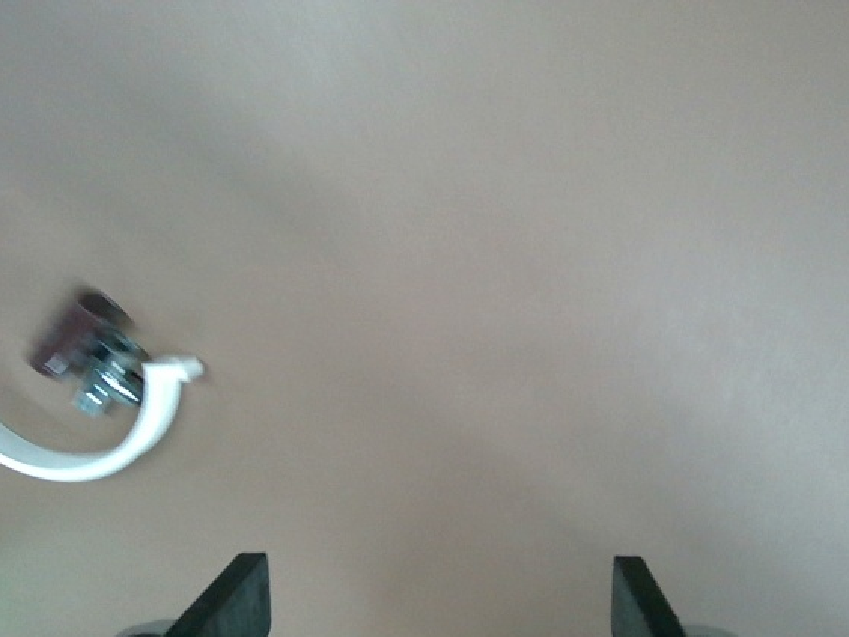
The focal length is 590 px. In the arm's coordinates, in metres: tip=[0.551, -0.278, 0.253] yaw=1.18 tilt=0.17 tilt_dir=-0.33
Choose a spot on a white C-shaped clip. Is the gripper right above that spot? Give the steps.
White C-shaped clip: pixel (166, 372)
Spot straight below the gripper: (458, 363)
Gap right in the image: about -0.197 m
Gap up in the image: about 0.003 m
Image right, in the arm's axes = (cos(yaw), sin(yaw)) = (cos(1.18), sin(1.18)) = (0.381, 0.925)
Image up, in the arm's axes = (-sin(yaw), cos(yaw)) = (-0.925, 0.381)
Move = gap right * image right + gap up * image up = -0.197 * (0.381, 0.925) + 0.003 * (-0.925, 0.381) = (-0.078, -0.181) m
Goal = tip + move = (0.551, -0.278) + (-0.078, -0.181) = (0.473, -0.459) m
Length of the move = sqrt((-0.078)^2 + (-0.181)^2) = 0.197 m
Lined up (within 0.02 m)? 0.197 >= 0.02, so no
